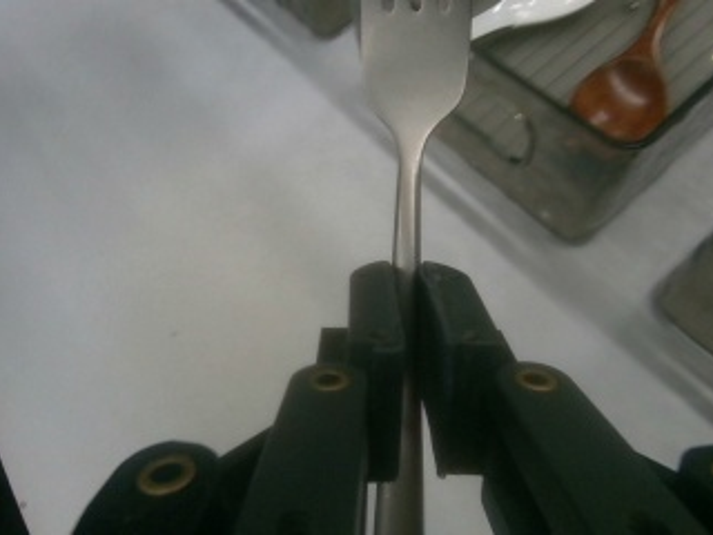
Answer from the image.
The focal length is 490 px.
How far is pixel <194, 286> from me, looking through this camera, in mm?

Its depth is about 243 mm.

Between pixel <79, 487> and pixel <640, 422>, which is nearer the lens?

Pixel <640, 422> is the nearer one.

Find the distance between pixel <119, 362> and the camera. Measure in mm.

Depth: 235 mm.

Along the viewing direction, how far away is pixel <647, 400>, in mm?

187 mm, roughly.

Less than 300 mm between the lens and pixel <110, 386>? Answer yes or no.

yes

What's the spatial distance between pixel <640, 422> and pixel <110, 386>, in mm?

Estimated: 231 mm.

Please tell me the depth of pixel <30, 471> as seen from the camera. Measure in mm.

Somewhere near 222 mm.

